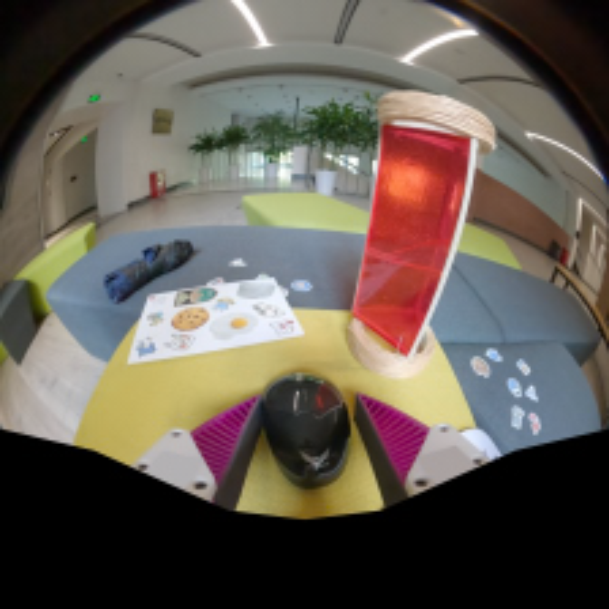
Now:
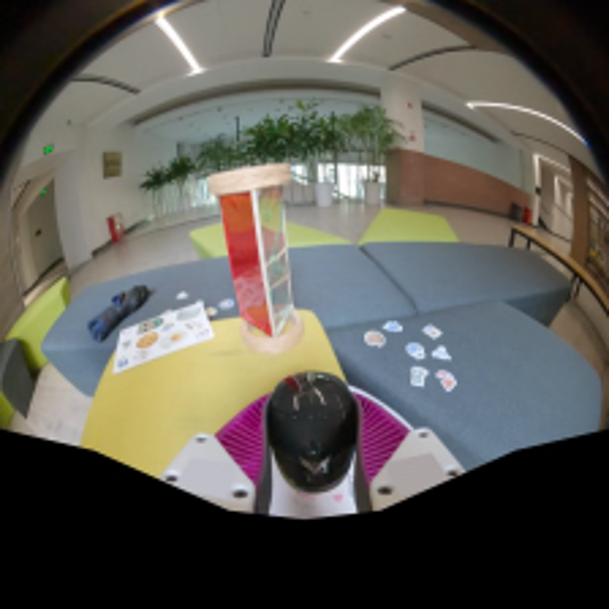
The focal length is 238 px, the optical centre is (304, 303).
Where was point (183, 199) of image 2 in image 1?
[231, 168]
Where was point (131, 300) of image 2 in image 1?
[168, 256]
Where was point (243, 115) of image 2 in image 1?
[304, 97]
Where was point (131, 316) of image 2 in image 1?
[166, 277]
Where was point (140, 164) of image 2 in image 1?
[191, 126]
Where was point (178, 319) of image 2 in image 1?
[239, 295]
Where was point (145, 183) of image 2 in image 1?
[194, 145]
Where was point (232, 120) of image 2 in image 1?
[292, 100]
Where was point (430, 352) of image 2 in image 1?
[524, 390]
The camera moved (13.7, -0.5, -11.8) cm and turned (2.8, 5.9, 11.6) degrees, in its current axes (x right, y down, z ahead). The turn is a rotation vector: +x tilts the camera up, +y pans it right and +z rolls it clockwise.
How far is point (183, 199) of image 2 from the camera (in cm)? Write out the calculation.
Match in image 1: (231, 168)
Lens distortion: too large to triangulate
Depth by eye: about 526.6 cm
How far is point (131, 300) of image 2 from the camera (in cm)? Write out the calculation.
Match in image 1: (168, 256)
Lens distortion: too large to triangulate
Depth by eye: about 55.5 cm
